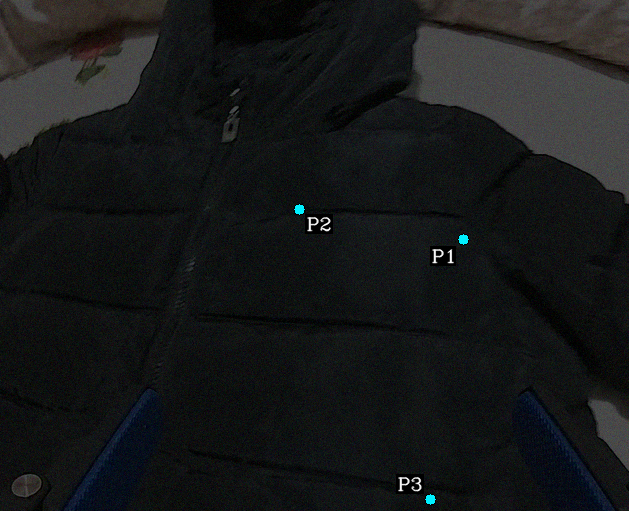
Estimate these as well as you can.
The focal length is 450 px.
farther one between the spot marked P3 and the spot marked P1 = the spot marked P1
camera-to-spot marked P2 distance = 28.7 centimeters
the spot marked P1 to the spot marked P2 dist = 10.4 centimeters
